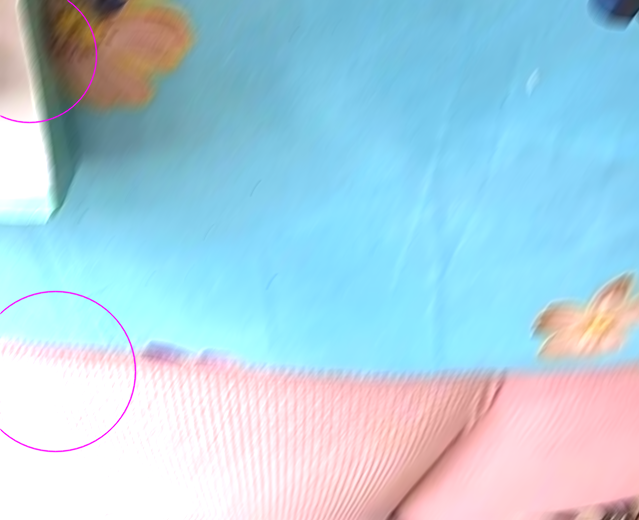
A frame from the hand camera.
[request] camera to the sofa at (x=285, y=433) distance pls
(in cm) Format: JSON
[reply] {"value_cm": 41.1}
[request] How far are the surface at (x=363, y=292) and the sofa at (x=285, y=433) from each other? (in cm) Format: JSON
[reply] {"value_cm": 18.8}
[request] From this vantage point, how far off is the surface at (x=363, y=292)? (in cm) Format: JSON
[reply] {"value_cm": 27.5}
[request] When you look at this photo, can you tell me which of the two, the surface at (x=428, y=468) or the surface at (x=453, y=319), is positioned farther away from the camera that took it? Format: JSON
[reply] {"value": "surface at (x=428, y=468)"}
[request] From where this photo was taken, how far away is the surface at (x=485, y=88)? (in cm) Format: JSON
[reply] {"value_cm": 19.0}
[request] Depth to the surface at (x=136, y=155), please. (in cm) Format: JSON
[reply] {"value_cm": 21.5}
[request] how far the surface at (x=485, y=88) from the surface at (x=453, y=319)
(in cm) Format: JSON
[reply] {"value_cm": 14.2}
